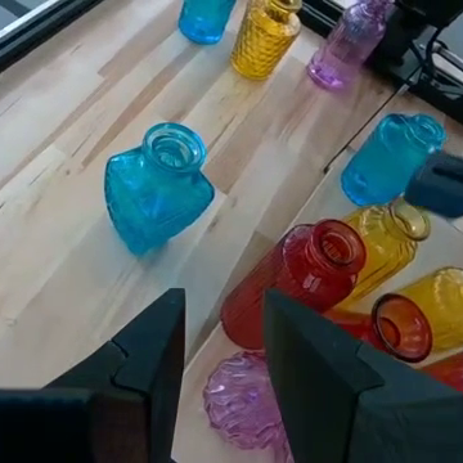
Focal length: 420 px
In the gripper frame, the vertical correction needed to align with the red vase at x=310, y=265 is 4.2 cm down.
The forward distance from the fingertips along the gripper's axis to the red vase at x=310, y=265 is 12.1 cm.
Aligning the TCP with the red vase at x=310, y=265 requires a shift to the right.
